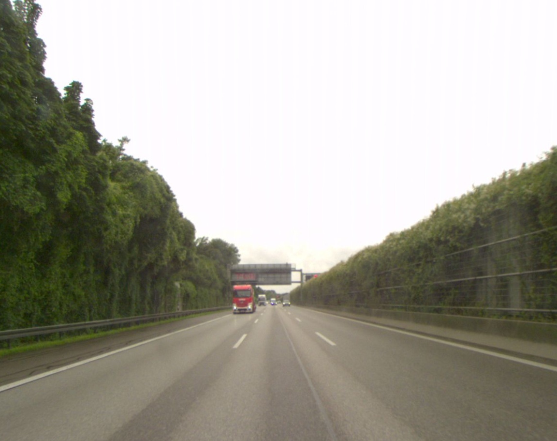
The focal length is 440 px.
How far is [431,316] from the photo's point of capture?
16.9m

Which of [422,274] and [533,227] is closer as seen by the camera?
[533,227]

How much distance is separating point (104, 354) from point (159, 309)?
2715 cm

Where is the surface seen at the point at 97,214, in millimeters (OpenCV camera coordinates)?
(-9549, -163, 23436)

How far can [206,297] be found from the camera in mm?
69955

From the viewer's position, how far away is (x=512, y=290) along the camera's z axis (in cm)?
1286

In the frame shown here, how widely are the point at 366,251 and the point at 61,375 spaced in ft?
81.1

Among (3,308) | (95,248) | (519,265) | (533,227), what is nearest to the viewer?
(533,227)

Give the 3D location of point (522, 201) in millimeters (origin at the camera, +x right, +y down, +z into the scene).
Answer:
(6204, -391, 11599)

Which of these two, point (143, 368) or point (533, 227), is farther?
point (533, 227)

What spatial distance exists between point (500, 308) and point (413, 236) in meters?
7.82

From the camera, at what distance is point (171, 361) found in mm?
11855

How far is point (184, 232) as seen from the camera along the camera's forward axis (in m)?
44.4

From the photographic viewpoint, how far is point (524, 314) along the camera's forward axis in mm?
10857

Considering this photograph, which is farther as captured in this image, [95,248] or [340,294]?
[340,294]

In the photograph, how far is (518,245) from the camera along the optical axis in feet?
42.4

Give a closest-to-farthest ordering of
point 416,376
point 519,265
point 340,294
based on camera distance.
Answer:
point 416,376 < point 519,265 < point 340,294

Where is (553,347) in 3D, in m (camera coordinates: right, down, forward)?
(5.98, 2.77, 9.32)

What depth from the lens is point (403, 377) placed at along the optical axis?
857cm

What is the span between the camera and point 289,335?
19.7m

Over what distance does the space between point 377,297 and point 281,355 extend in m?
17.3

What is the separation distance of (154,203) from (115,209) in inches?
129

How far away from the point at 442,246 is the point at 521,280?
233 inches
